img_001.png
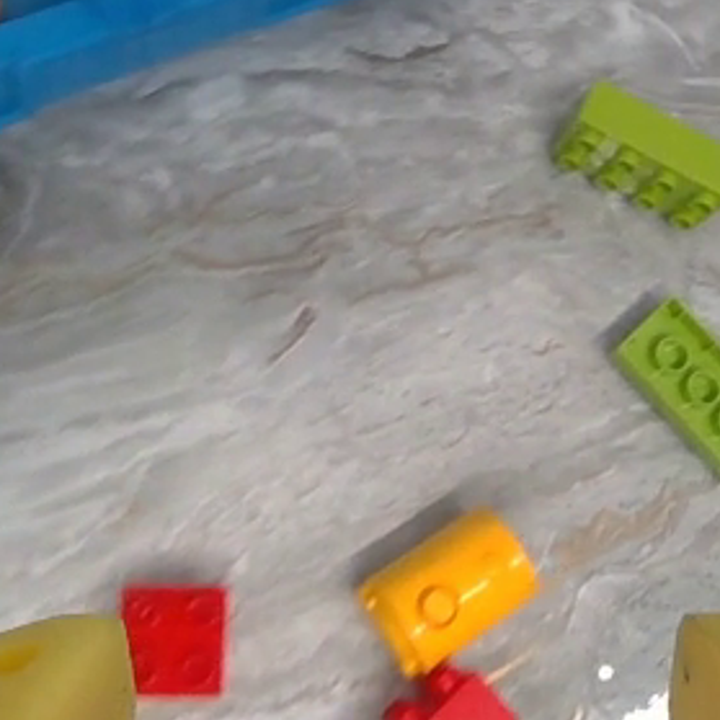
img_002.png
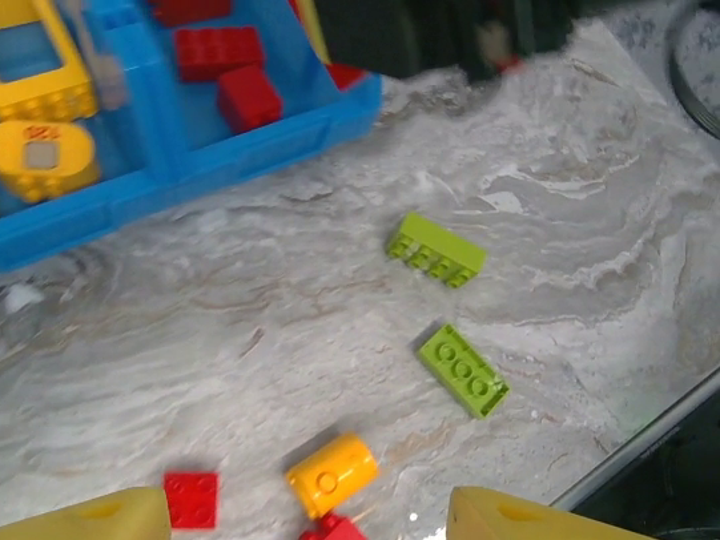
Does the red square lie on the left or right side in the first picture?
Left

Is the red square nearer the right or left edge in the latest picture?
Left

